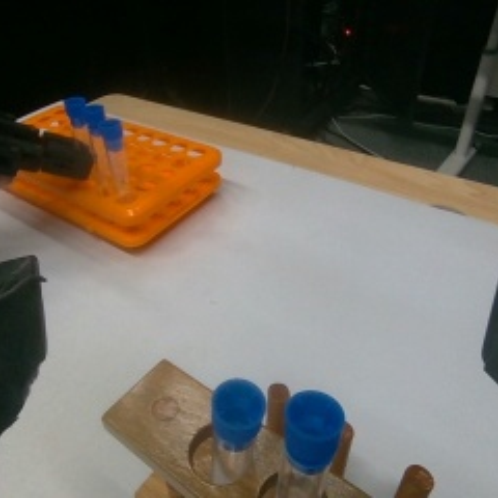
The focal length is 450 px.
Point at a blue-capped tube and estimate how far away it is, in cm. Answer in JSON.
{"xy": [237, 397], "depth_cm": 13.5}
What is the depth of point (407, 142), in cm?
181.5
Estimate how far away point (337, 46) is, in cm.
196.5
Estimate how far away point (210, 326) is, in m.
0.315
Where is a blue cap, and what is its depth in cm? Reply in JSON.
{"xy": [314, 409], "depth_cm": 12.9}
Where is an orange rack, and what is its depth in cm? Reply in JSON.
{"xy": [173, 162], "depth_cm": 40.5}
